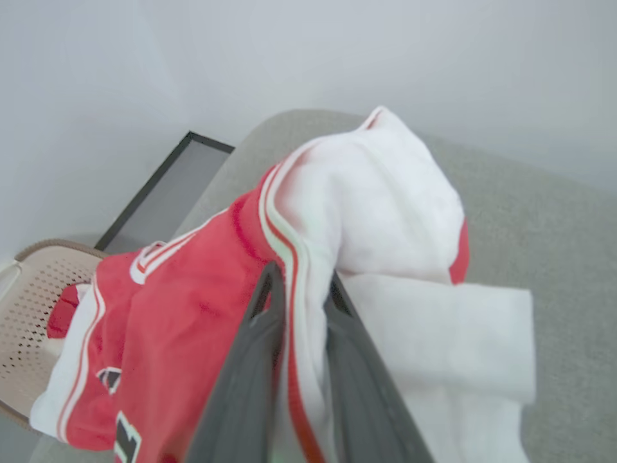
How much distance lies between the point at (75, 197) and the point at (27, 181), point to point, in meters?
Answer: Looks like 0.089 meters.
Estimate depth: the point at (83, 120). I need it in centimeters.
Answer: I'd say 52.1 centimeters.
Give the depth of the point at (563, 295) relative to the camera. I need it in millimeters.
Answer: The camera is 241 millimeters from the point at (563, 295).
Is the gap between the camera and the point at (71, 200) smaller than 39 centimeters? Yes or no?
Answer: No.
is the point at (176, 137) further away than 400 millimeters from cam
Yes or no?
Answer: Yes.
